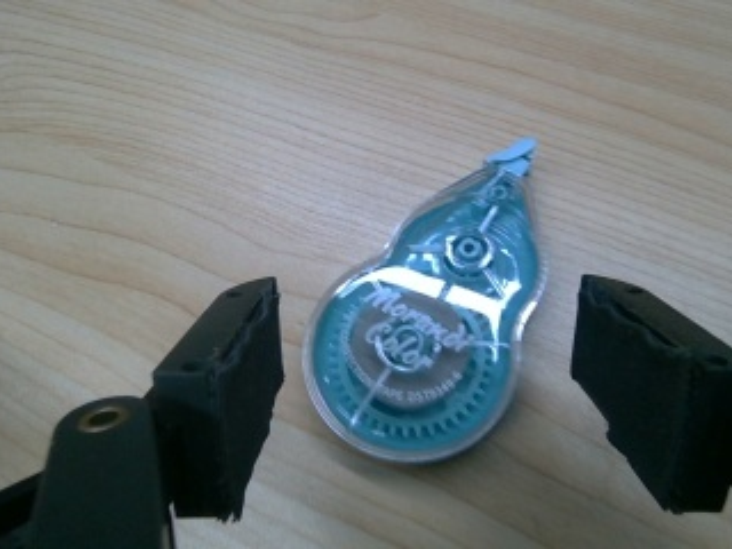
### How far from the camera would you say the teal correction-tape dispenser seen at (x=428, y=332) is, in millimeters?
Maybe 117 millimeters.

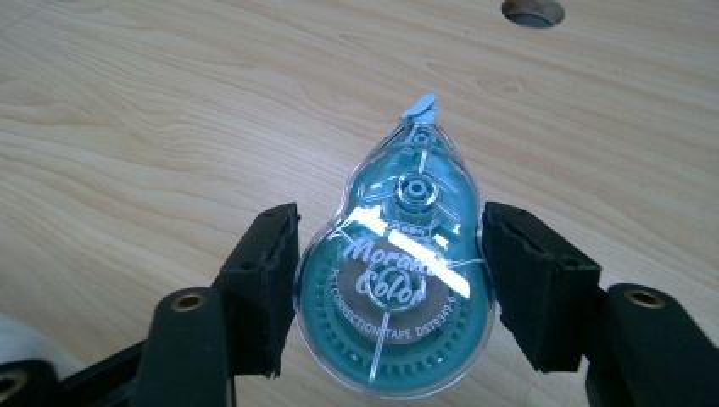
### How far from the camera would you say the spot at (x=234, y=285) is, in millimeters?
Maybe 70 millimeters.

